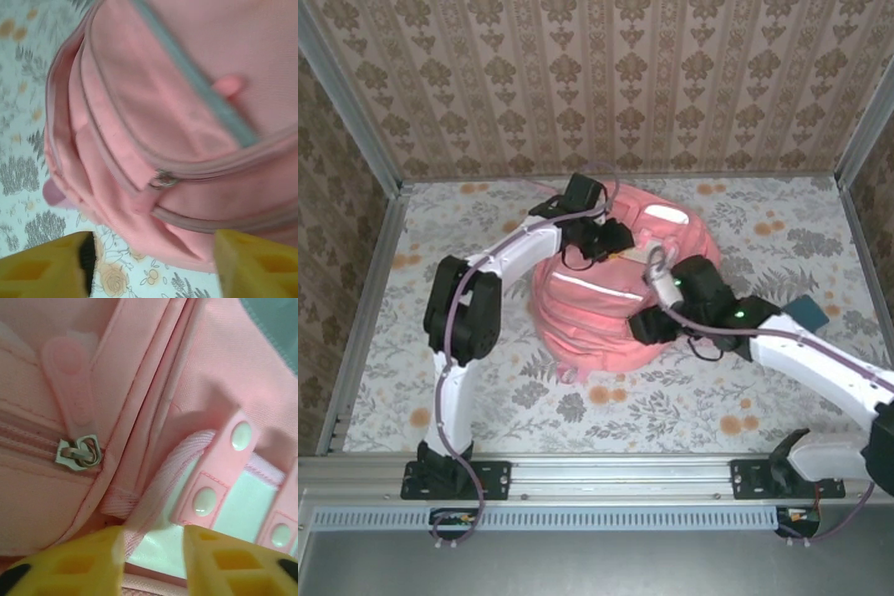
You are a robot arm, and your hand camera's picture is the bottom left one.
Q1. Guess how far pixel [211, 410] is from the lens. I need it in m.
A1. Seen from the camera, pixel [211, 410] lies at a depth of 0.111 m.

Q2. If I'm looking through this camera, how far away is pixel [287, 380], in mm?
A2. Seen from the camera, pixel [287, 380] lies at a depth of 133 mm.

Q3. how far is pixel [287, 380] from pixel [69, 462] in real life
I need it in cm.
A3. Taking depth into account, pixel [69, 462] and pixel [287, 380] are 12.4 cm apart.

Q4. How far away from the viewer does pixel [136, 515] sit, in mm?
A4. Measured from the camera, pixel [136, 515] is 89 mm away.

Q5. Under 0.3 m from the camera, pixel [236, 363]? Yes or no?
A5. Yes.

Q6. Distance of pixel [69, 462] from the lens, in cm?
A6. Pixel [69, 462] has a depth from the camera of 7.8 cm.

